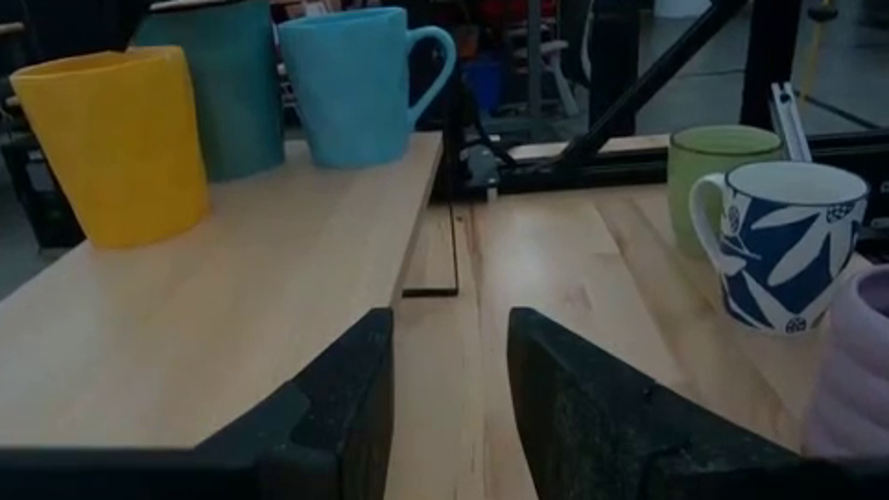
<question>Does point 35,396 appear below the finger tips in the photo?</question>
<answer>Yes.</answer>
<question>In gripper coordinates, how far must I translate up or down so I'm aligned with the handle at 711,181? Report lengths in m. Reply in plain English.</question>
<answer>In the gripper's frame, the vertical correction needed to align with the handle at 711,181 is 0.059 metres down.</answer>
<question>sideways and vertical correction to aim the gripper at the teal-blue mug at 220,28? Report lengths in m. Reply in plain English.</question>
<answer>Adjust 0.127 metres to the left and 0.050 metres up.</answer>
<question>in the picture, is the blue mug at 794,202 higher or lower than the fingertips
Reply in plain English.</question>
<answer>The blue mug at 794,202 is higher in the picture.</answer>
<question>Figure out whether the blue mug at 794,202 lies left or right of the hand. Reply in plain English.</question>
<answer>Should be right.</answer>
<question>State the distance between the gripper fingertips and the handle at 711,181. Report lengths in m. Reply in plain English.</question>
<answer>About 0.408 metres.</answer>
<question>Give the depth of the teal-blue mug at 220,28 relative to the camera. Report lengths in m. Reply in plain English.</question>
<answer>0.370 metres or so.</answer>
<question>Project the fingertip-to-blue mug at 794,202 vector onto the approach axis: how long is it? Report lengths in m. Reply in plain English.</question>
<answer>The blue mug at 794,202: 0.269 metres.</answer>
